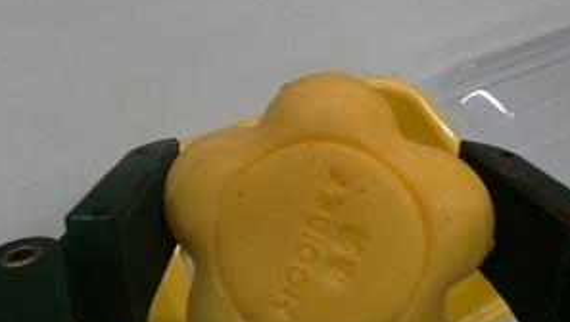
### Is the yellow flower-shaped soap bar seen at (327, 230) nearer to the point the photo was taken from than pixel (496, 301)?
Yes.

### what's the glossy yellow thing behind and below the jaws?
It looks like a shiny yellow dish or tray with a raised rim.

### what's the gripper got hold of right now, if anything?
It's holding a yellow flower-shaped object with raised lettering on it.

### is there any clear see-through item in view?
Yes, there's a clear transparent item at the upper right.

